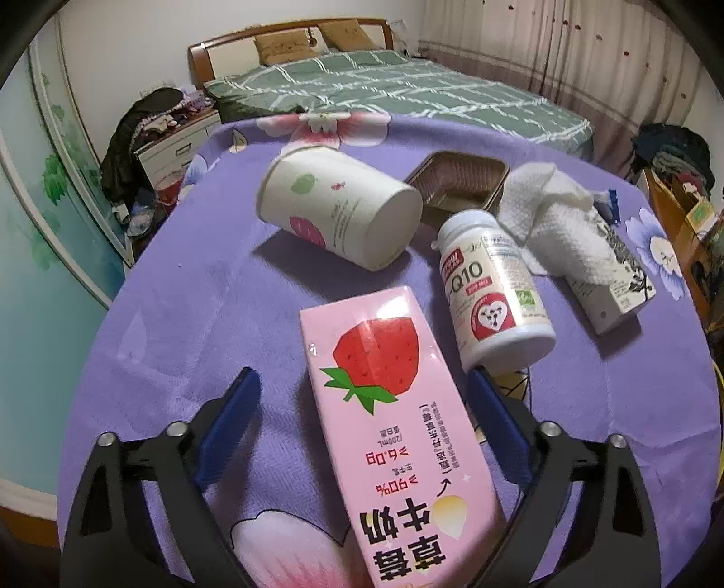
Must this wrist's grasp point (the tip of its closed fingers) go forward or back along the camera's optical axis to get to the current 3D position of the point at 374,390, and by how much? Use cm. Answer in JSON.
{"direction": "back", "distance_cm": 3.9}

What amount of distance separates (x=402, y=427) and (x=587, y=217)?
0.21 metres

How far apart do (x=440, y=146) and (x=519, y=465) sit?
302mm

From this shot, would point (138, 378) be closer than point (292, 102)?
Yes

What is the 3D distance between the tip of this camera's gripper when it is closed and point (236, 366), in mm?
67

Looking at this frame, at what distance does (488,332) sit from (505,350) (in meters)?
0.01

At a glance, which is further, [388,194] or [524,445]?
[388,194]

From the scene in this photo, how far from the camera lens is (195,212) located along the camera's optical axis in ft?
0.73

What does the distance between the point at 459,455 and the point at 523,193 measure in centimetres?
18.9

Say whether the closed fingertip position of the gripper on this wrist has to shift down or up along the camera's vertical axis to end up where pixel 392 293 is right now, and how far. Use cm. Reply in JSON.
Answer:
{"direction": "up", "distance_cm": 3.7}

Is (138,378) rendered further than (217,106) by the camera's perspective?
No

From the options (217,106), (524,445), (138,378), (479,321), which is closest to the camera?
(524,445)

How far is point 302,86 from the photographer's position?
1136 mm

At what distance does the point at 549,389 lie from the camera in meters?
0.12

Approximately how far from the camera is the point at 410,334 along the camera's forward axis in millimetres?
103

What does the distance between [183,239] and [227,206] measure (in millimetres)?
50

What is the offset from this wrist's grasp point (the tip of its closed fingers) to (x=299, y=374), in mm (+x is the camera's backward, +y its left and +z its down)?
(-5, 30, 4)

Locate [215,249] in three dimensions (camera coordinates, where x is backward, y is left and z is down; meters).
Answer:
(-0.190, 0.109, -0.037)

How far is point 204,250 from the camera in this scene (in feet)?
0.62

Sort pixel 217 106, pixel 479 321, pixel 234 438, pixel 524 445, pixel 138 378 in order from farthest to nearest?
pixel 217 106 > pixel 138 378 > pixel 479 321 > pixel 234 438 > pixel 524 445

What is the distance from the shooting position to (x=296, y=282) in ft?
0.56

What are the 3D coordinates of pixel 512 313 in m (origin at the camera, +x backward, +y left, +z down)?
(-0.100, -0.062, 0.006)

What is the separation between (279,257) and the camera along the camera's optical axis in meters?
0.18

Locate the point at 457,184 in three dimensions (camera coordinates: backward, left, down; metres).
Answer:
(-0.202, -0.079, -0.092)

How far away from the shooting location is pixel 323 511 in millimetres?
96

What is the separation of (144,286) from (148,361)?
2.80 inches

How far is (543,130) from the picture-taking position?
0.80 m
